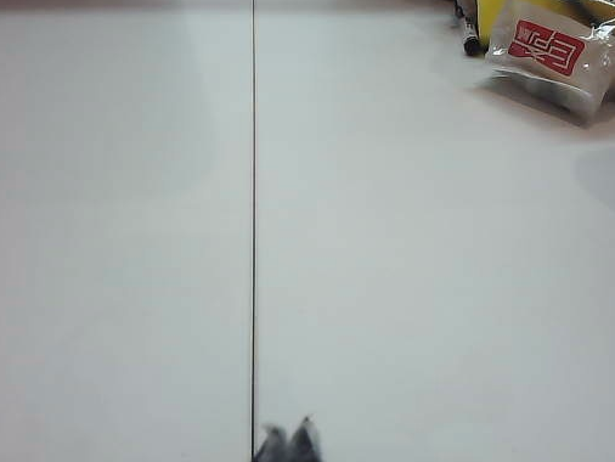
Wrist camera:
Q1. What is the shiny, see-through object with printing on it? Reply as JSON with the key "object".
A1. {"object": "plastic packet"}

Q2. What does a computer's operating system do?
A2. It manages the computer's hardware and lets other programs run on it.

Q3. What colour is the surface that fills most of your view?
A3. White or pale grey

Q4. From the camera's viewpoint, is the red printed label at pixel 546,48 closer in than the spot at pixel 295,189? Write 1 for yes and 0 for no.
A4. 0

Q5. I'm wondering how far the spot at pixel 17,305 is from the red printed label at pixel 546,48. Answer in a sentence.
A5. The distance of the red printed label at pixel 546,48 from the spot at pixel 17,305 is about 40.5 cm.

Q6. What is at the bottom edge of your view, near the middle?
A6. Your gripper's fingertips

